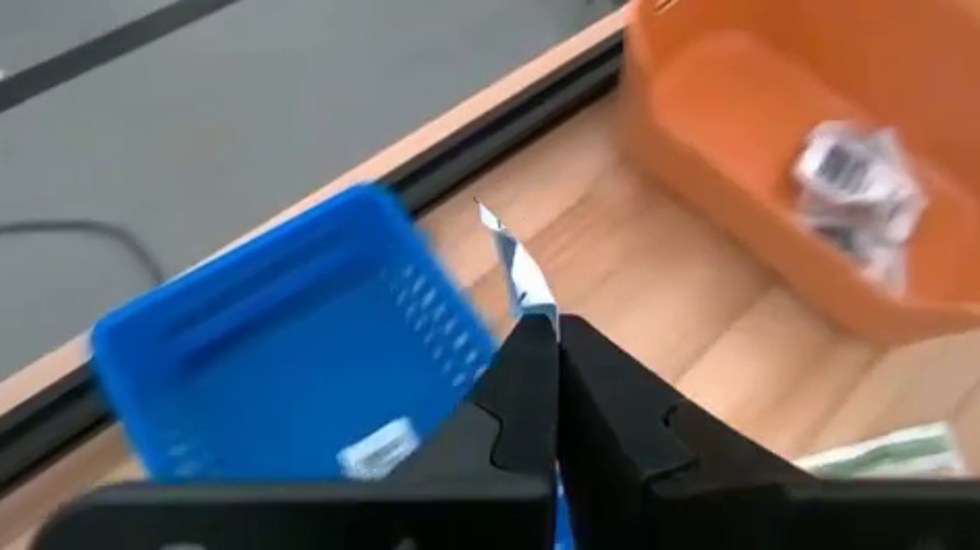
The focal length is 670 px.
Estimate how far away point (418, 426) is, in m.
0.268
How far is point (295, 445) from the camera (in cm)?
25.9
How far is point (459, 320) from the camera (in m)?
0.241
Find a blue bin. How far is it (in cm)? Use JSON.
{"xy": [316, 341], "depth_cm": 27.8}
